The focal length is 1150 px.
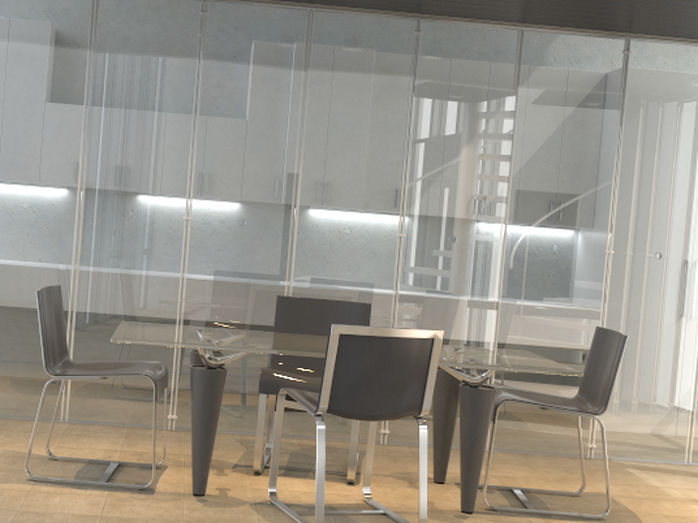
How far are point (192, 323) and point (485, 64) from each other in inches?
96.3

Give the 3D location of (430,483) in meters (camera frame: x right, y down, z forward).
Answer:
(0.44, 1.20, 6.29)

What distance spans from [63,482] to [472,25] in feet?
12.4

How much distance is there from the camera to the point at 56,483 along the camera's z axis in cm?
547

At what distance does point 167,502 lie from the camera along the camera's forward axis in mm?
5302

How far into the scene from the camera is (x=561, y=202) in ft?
24.3

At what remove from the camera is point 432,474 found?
654cm

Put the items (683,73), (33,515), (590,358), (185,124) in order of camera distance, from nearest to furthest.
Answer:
(33,515) → (590,358) → (185,124) → (683,73)

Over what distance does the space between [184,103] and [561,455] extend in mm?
3259

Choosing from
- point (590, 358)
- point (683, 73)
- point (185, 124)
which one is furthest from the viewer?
point (683, 73)

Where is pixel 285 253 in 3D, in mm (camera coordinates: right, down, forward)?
(-397, -53, 7212)

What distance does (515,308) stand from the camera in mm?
7420

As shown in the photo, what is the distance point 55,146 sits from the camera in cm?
698

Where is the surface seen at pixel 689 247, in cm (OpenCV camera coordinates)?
(216, -9, 756)

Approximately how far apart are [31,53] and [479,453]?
11.8 feet

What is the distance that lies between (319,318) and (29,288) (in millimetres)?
1833

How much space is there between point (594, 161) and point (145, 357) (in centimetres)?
307

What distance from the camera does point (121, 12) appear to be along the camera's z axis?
7006 millimetres

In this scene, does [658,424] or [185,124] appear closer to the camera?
[185,124]

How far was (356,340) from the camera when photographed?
4.99m

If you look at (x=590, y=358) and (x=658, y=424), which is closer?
(x=590, y=358)

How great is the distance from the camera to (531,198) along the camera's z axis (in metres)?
7.40
